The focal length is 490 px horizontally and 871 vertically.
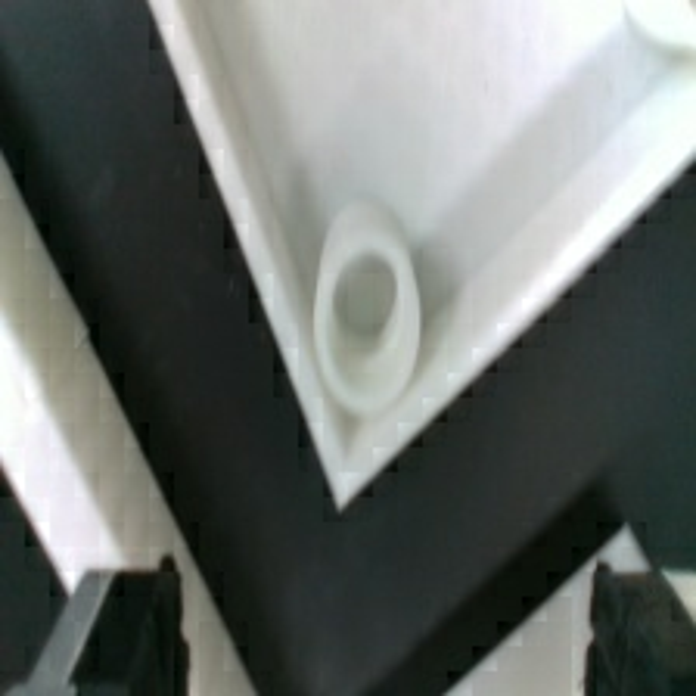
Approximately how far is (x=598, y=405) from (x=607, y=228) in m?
0.06

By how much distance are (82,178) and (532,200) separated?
0.15 m

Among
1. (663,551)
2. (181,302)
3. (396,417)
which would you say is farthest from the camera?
(663,551)

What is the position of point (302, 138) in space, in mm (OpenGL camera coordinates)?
(-17, 39, -165)

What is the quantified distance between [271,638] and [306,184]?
10.8cm

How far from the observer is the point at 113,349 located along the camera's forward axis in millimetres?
181

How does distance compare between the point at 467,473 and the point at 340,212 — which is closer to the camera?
the point at 340,212

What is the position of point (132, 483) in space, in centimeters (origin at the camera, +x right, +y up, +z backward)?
(-7.8, -2.8, -17.5)

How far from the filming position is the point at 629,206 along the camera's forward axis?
142 millimetres

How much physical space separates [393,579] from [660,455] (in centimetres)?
10.7

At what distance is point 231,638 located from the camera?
204mm

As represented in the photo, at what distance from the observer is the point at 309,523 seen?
0.638 ft

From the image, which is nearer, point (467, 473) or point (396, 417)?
point (396, 417)

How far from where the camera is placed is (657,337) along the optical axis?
0.18 m

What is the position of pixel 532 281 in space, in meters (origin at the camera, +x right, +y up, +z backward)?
(0.054, 0.010, -0.147)

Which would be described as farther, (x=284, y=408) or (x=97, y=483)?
(x=284, y=408)

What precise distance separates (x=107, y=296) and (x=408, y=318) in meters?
0.11

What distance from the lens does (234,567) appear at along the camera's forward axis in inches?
7.79

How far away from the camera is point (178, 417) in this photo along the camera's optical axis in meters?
0.19

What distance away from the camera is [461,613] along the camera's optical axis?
7.98 inches

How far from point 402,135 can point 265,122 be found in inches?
1.80

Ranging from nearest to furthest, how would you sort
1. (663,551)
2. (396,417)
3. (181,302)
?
(396,417) → (181,302) → (663,551)

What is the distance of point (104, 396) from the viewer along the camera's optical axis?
179mm
